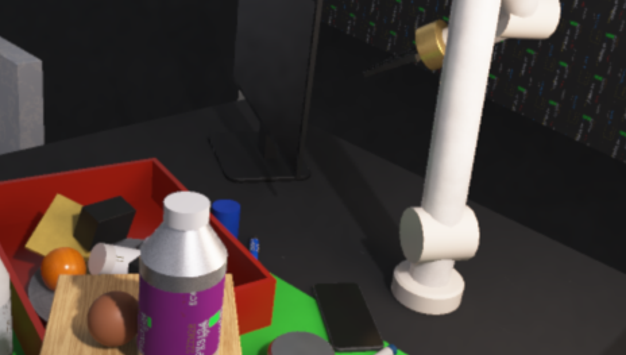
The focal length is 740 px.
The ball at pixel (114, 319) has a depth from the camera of 0.54 m.
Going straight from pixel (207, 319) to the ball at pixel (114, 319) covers 0.07 m.
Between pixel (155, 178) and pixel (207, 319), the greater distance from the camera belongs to pixel (155, 178).
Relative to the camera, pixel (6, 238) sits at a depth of 1.15 m.
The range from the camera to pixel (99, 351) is 0.56 m.
